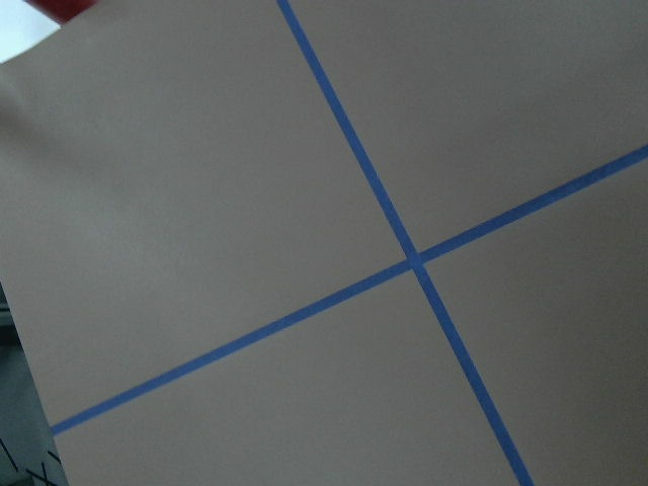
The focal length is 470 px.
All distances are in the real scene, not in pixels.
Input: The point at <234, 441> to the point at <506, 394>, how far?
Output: about 240 millimeters
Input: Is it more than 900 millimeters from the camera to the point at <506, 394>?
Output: no
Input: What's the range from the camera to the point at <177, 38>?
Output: about 477 millimeters
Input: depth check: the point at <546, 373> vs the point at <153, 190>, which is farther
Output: the point at <153, 190>
